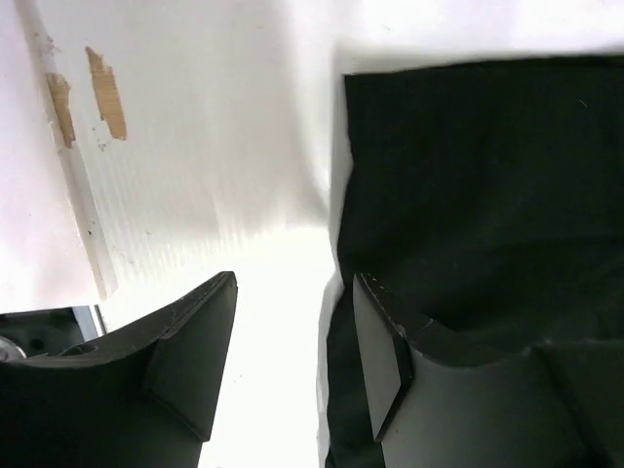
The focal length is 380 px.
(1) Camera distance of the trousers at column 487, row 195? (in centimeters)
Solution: approx. 17.5 cm
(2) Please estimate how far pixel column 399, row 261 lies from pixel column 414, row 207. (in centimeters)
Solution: approx. 2.7 cm
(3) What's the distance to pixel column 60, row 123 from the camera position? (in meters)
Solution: approx. 0.144 m
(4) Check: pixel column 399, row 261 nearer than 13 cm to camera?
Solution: no
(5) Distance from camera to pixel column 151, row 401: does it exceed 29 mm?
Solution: yes
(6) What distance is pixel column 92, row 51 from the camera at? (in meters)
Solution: approx. 0.138 m
